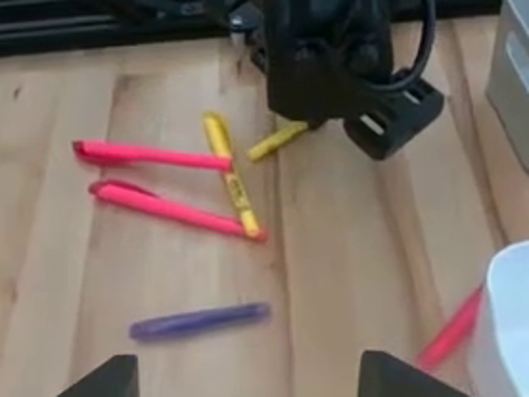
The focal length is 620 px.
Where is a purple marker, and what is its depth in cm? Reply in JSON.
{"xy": [184, 325], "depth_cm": 39.4}
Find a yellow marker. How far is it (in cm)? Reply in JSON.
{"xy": [213, 125], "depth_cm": 48.9}
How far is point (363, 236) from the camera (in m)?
0.424
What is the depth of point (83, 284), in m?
0.427
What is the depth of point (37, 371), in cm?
39.3
